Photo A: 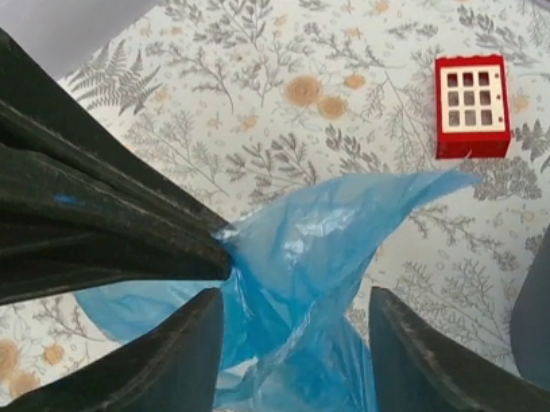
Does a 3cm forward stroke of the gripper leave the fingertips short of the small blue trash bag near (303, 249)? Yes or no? No
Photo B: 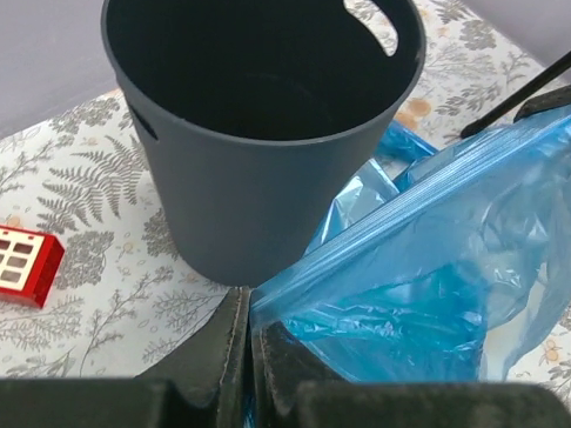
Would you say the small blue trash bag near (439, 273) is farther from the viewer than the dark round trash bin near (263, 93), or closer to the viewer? Closer
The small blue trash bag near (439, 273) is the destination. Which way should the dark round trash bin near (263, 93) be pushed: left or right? Right
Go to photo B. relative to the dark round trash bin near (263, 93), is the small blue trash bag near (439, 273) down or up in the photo Down
